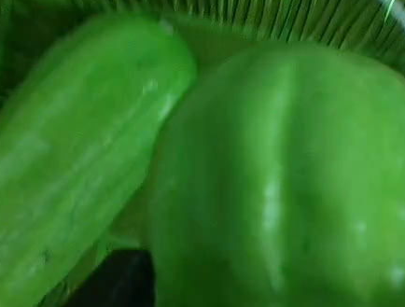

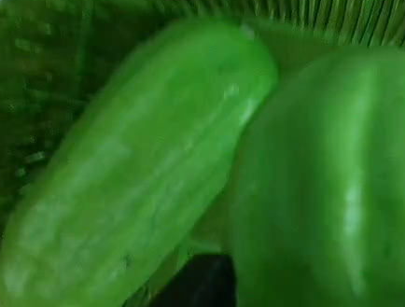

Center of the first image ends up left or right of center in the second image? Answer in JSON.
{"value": "right"}
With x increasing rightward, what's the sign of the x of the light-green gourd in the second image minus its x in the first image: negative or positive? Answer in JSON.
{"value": "positive"}
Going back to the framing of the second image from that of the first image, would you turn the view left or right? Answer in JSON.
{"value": "left"}
